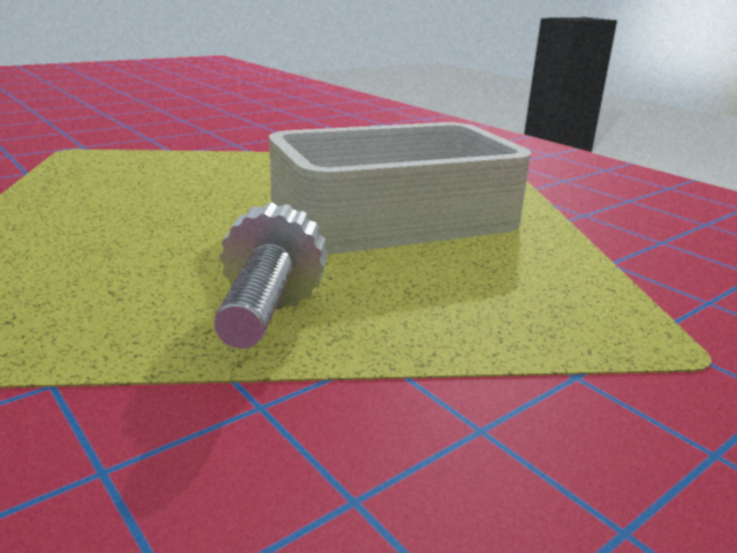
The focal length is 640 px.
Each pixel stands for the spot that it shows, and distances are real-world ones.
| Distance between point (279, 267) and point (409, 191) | 12cm |
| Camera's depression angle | 26° |
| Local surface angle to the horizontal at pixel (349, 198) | 90° |
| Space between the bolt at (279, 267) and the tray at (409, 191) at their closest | 5cm |
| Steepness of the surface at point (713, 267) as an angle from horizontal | 0° |
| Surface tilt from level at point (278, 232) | 90° |
